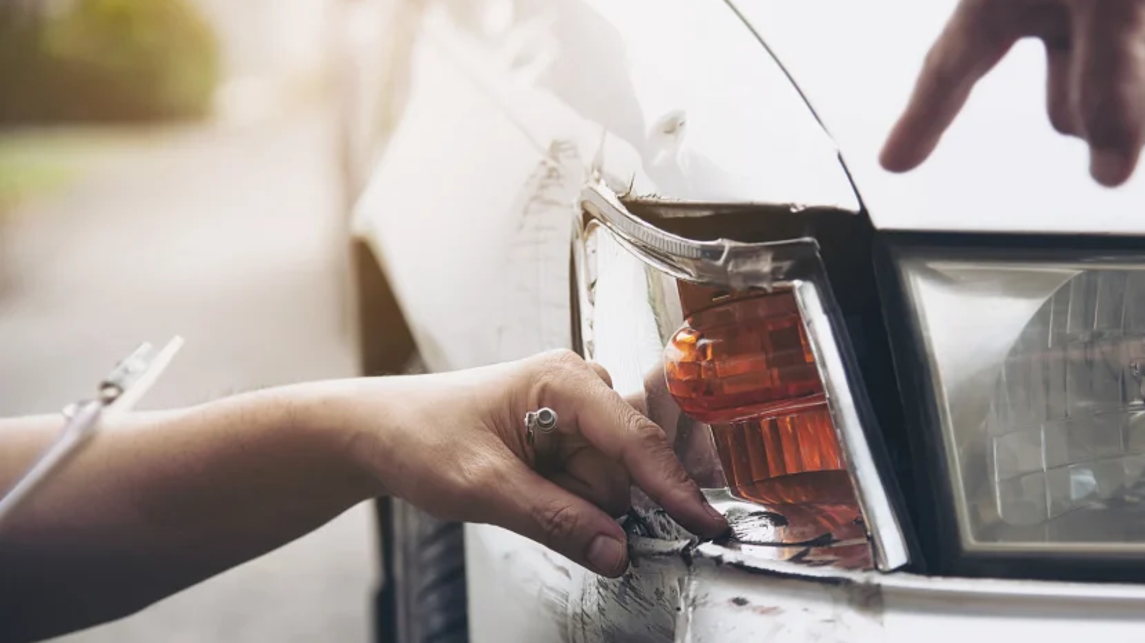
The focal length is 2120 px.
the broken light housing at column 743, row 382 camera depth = 96 cm.
